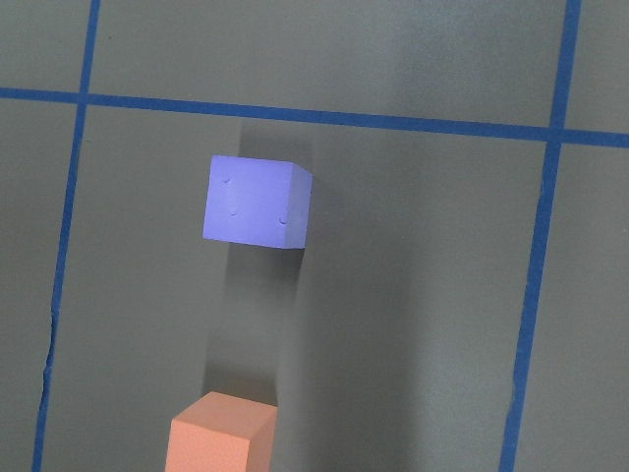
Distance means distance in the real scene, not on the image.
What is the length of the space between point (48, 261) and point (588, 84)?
47.7 cm

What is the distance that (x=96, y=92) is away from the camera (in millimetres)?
416

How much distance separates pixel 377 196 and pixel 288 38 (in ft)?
0.50

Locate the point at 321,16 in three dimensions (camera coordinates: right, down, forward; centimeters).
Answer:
(0.6, -17.8, 37.0)

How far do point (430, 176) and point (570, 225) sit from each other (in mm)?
105

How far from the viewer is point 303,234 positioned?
0.36 metres

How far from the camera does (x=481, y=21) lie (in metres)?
0.34

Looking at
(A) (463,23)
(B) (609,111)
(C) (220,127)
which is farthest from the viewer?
(C) (220,127)

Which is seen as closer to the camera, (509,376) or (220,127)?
(509,376)

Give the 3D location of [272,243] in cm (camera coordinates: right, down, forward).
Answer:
(-2.9, 0.6, 31.2)

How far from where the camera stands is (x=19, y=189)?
43.4cm

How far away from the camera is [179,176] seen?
0.40 meters

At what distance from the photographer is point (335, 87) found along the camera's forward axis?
366mm

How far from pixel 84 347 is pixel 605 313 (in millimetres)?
431

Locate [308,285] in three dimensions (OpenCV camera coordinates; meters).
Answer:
(-0.005, 0.042, 0.369)

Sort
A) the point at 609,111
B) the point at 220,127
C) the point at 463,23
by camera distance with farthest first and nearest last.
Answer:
1. the point at 220,127
2. the point at 463,23
3. the point at 609,111

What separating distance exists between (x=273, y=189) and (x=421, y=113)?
5.21 inches

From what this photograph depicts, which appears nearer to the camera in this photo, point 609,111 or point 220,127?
point 609,111

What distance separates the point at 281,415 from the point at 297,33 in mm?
314

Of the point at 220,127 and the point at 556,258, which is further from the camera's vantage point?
the point at 220,127

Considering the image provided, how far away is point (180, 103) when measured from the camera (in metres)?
0.40

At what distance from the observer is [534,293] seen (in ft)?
1.09

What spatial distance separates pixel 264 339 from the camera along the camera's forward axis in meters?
0.38
